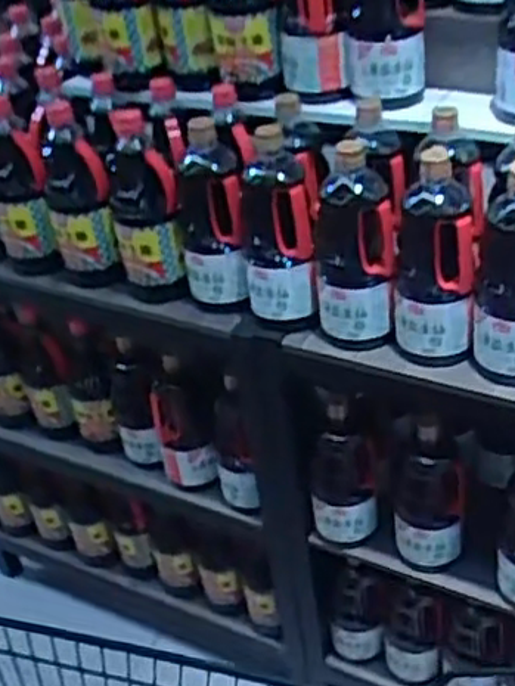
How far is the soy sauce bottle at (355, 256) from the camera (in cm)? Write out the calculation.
Opposite edges: (355, 138), (355, 349)
Real span ≈ 26.7 cm
Span in the image = 349 − 138 = 211 px
Focal length ≈ 900 px
Distance = focal length × real span / span in the image = 900 × 26.7 / 211 = 113.9 cm
